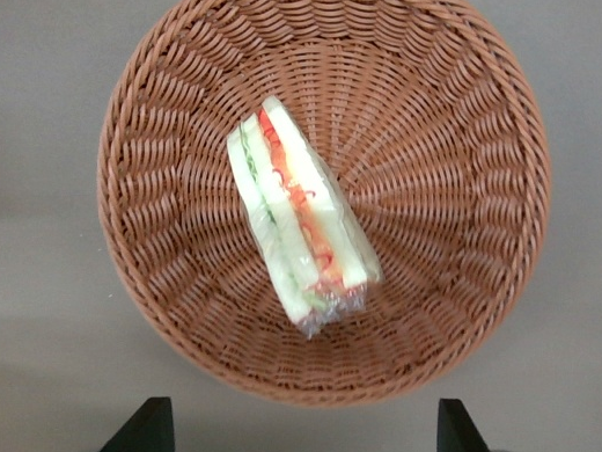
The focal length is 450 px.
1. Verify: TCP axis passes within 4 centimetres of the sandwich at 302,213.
no
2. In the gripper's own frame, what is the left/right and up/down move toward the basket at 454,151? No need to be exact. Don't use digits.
nine centimetres to the right, then ten centimetres up
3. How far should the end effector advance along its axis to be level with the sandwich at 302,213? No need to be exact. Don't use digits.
ten centimetres
